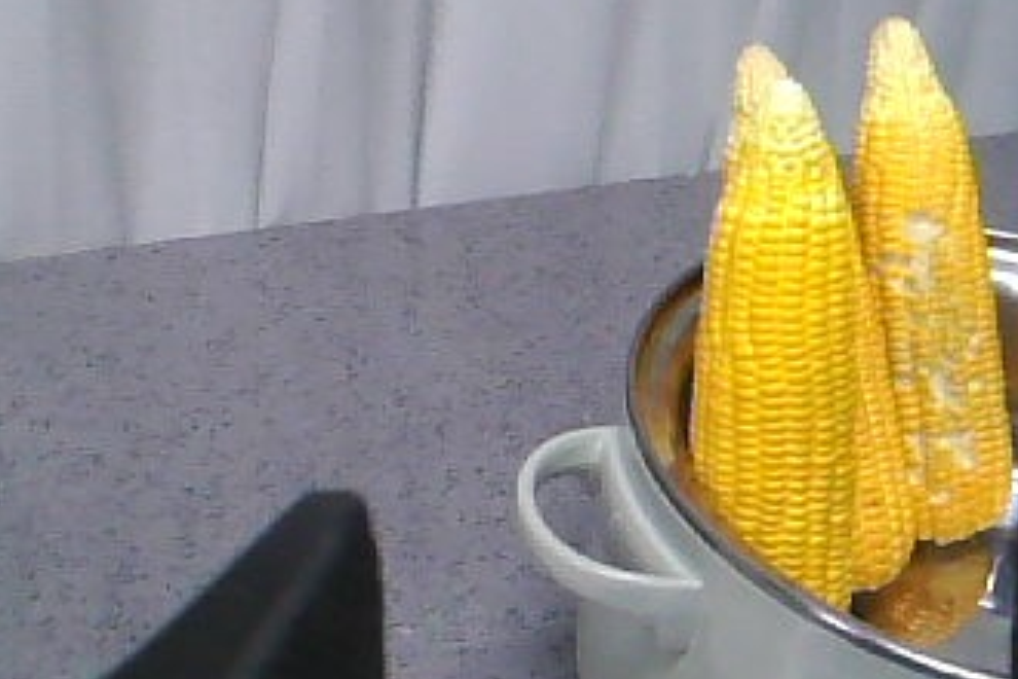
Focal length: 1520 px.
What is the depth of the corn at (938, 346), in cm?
53.1
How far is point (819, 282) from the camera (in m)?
0.423
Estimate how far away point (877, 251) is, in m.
0.527
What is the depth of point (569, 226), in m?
0.825
